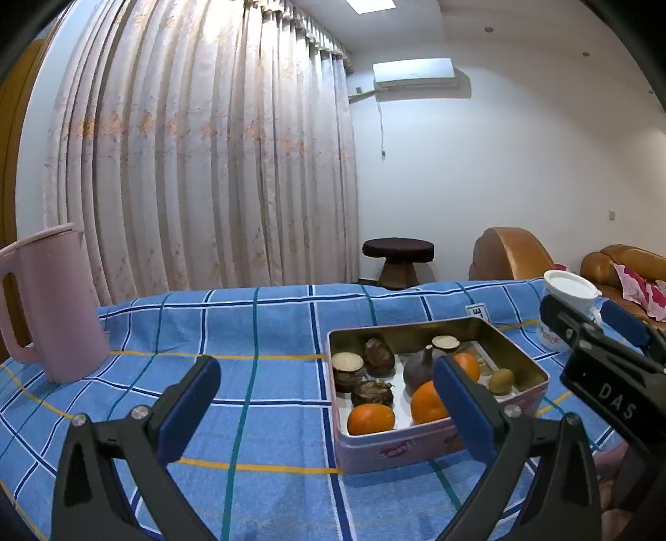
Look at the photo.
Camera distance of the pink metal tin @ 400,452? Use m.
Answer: 0.15 m
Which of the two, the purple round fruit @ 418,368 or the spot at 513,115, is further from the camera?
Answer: the spot at 513,115
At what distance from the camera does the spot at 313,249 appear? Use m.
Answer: 1.97 m
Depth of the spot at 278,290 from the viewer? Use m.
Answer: 0.36 m
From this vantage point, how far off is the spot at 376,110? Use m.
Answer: 2.12 m
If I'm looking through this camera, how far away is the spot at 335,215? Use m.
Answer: 2.13 m
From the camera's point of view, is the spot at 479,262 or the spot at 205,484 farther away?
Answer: the spot at 479,262
